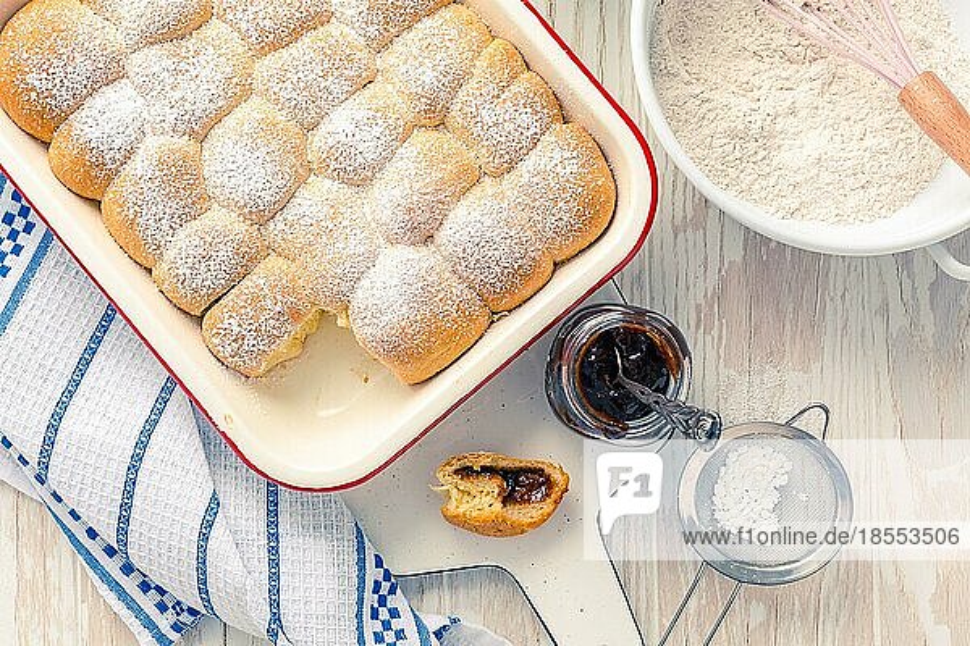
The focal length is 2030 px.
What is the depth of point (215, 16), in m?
0.951
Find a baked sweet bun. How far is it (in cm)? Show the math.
Pixel: (327, 243)
Edge pixels: (311, 180), (346, 323)
Apparent span = √((346 − 311)² + (323 − 180)²) = 147 px
True span ≈ 6.9 cm
Distance = focal length × true span ÷ apparent span = 2030 × 6.9 ÷ 147 = 95.3 cm
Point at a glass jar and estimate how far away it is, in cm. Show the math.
Pixel: (574, 362)
Edge pixels: (558, 417), (673, 323)
Apparent span = √((673 − 558)² + (417 − 323)²) = 149 px
True span ≈ 7.1 cm
Distance = focal length × true span ÷ apparent span = 2030 × 7.1 ÷ 149 = 96.7 cm
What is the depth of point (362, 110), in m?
0.939
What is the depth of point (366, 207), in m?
0.943
